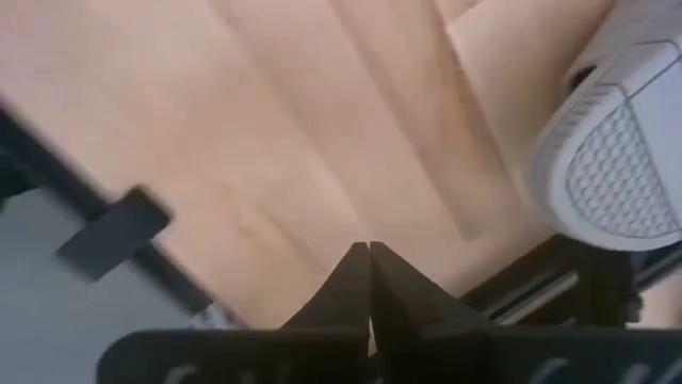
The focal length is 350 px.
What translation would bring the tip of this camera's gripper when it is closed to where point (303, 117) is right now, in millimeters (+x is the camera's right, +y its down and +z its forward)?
(-29, -60, 77)

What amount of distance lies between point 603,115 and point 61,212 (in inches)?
10.34

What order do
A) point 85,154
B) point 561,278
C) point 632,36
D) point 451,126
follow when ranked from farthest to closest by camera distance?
point 561,278 → point 451,126 → point 85,154 → point 632,36

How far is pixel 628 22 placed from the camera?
162mm

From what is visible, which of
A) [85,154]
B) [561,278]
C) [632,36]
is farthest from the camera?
[561,278]

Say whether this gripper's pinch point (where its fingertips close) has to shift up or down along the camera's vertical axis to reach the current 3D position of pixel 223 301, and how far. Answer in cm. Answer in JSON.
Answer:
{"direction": "down", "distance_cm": 4.8}

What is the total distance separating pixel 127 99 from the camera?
6.62 inches

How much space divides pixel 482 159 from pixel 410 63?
75 millimetres

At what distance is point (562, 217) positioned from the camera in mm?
154

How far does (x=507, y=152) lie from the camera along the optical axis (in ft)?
0.70

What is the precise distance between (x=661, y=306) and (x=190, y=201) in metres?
0.37

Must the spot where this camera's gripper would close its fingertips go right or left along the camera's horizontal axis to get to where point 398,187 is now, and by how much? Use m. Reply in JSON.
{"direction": "right", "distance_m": 0.026}

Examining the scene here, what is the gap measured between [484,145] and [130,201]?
0.20m

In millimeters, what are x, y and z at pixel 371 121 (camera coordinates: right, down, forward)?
(19, -41, 193)

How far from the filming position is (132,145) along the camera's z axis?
0.18m

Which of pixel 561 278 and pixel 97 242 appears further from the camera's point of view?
pixel 561 278

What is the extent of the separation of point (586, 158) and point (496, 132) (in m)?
0.07

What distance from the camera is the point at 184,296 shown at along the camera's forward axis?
21.0 cm

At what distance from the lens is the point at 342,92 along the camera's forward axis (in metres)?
0.18

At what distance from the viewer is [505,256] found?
243 millimetres

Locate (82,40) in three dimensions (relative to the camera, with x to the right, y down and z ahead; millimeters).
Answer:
(-117, -71, 157)

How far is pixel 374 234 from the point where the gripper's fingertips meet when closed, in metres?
0.11

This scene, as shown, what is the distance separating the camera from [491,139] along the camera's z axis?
209 millimetres

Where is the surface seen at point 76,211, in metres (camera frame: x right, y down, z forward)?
(-0.138, 0.009, 0.181)

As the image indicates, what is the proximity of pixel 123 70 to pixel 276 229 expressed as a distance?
0.11m

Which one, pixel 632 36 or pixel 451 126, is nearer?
pixel 632 36

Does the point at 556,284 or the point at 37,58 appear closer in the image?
the point at 37,58
